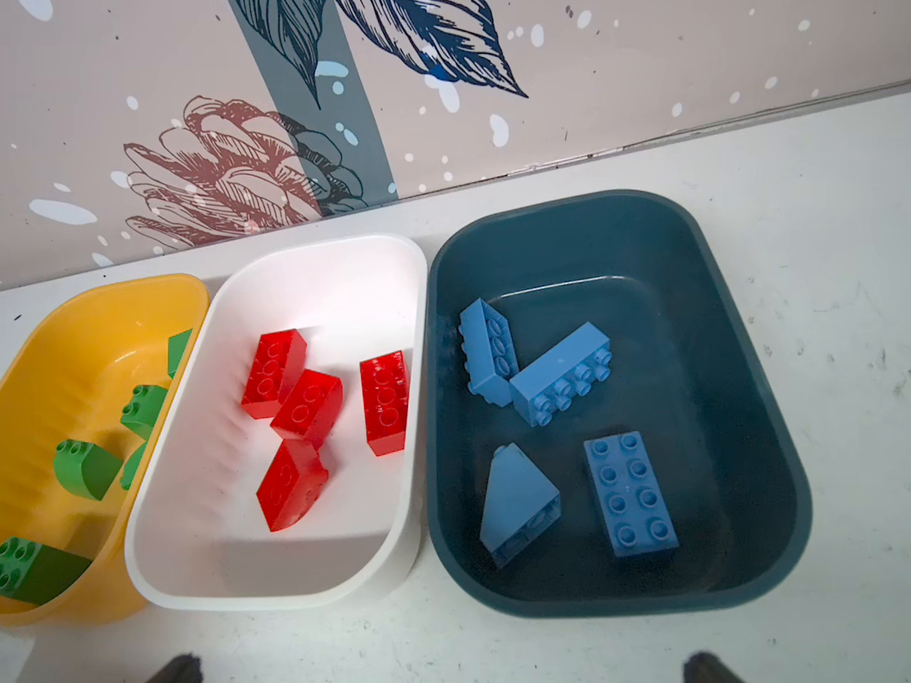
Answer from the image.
**Fill the blank with right or left so the sentence is correct for the camera view: 'The gripper is not to the ___ of the light blue studded plastic brick located at (639, 526).'**
right

**Relative to the gripper in the camera image, which side does the light blue studded plastic brick located at (639, 526) occupy, right or left?**
right

